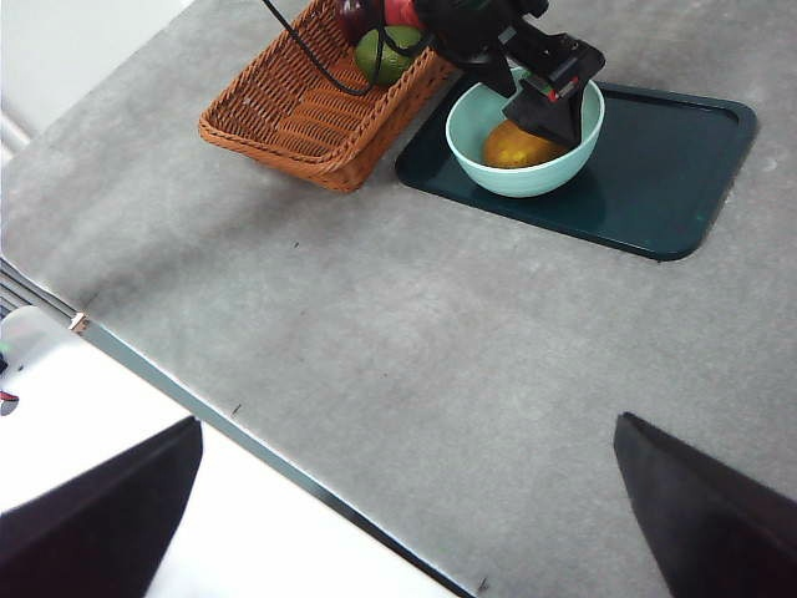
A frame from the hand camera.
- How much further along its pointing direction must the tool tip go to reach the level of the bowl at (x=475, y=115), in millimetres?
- 383 millimetres
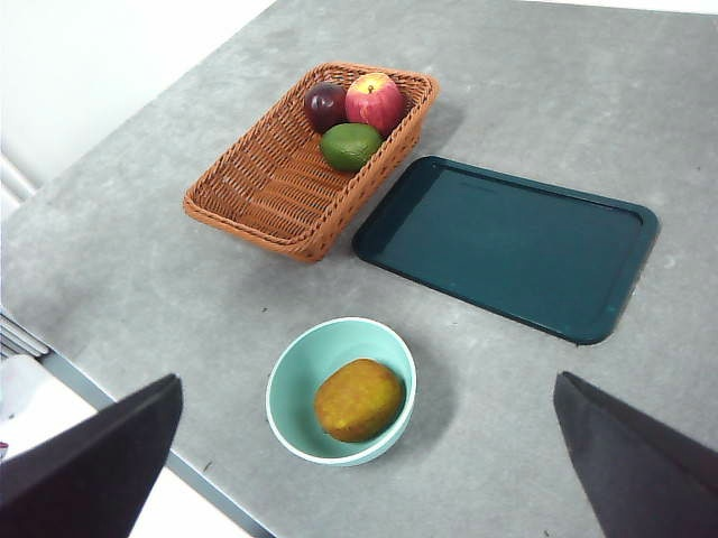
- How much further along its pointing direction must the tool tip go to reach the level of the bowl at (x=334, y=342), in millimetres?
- 299 millimetres
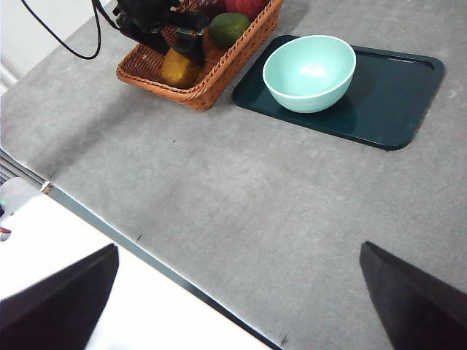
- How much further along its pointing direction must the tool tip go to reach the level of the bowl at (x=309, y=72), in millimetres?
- 399 millimetres
